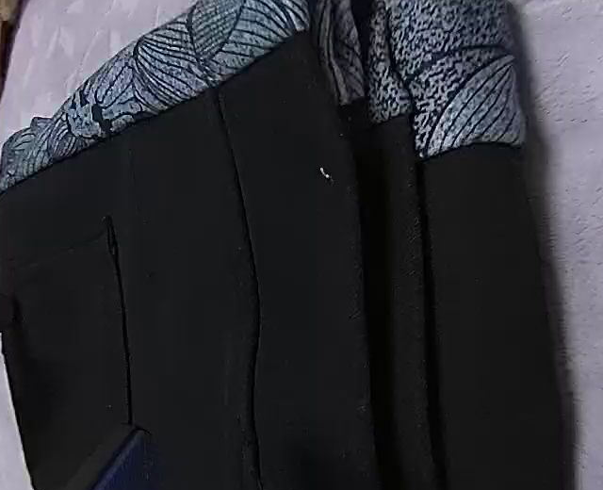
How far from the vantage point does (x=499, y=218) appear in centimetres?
14.6

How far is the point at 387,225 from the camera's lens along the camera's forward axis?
15.0 centimetres

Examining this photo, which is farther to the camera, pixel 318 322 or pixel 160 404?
pixel 160 404

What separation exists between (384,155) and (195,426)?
0.358 ft

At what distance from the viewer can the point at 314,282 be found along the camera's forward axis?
15.5cm

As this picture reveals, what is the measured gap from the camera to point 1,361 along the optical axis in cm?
51.5

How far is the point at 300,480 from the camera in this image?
5.98 inches

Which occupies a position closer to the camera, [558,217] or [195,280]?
[558,217]

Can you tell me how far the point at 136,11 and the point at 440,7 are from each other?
227 mm

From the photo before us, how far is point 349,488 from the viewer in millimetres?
143

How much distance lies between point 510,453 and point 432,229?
6.4 cm

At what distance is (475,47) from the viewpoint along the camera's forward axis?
151 millimetres

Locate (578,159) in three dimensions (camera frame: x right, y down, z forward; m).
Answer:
(0.081, -0.026, 0.158)

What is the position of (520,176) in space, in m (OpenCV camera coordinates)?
(0.059, -0.019, 0.149)

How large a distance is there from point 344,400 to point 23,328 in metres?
0.208

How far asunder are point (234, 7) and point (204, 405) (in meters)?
0.124

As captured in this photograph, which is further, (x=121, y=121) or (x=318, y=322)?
(x=121, y=121)

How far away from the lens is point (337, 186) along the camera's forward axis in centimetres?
14.7

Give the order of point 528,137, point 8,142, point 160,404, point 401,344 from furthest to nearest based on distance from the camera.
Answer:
1. point 8,142
2. point 160,404
3. point 528,137
4. point 401,344

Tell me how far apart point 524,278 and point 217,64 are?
109 millimetres

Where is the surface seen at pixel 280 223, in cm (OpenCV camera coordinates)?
(-0.6, -0.6, 16.3)

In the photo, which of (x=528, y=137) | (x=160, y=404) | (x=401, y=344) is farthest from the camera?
(x=160, y=404)

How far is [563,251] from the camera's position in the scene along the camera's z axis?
16.0 cm
